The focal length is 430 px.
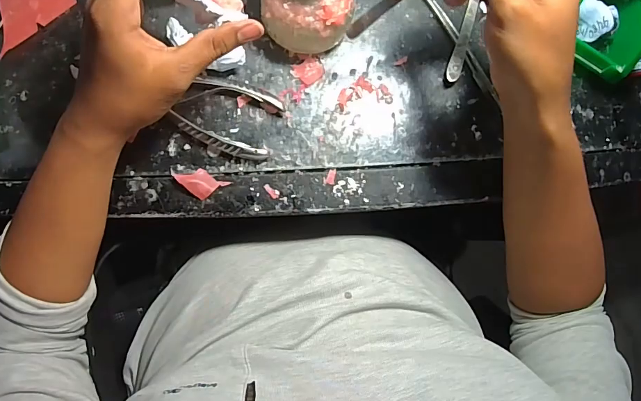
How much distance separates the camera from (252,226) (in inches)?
18.05

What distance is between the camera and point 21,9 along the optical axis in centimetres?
32.1

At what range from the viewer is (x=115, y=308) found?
0.447 metres

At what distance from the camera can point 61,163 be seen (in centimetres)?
25.5

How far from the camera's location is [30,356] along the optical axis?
281 mm

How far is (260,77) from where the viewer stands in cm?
34.5

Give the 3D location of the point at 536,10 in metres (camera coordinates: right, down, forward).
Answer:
(0.133, -0.102, 0.210)

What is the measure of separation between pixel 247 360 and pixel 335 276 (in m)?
0.095

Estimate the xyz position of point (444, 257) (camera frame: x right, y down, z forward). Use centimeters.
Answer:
(19.0, 8.8, 62.9)

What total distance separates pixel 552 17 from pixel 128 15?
0.832 ft

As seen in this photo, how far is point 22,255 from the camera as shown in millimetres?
266

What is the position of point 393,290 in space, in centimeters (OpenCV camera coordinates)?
(6.2, 7.3, 34.2)

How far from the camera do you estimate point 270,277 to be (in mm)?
357

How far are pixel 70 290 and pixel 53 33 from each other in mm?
247

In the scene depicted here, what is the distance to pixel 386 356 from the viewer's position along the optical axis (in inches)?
11.55
